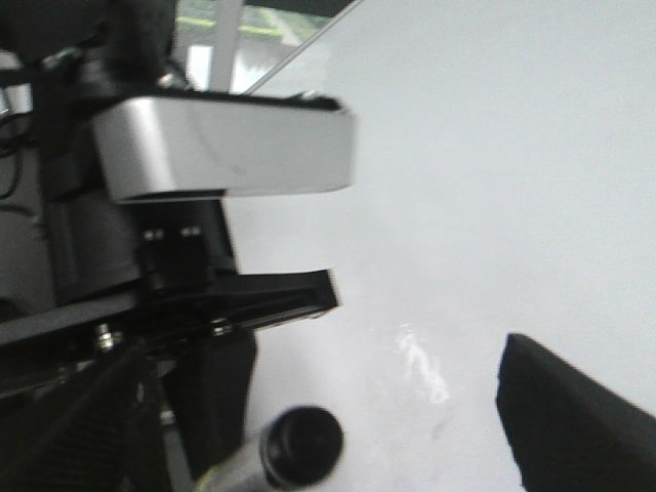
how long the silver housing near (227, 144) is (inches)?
~2.7 inches.
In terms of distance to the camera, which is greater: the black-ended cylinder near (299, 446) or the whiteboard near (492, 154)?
The whiteboard.
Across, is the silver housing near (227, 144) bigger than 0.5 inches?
Yes.
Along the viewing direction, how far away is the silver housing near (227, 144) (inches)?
~4.9 inches.
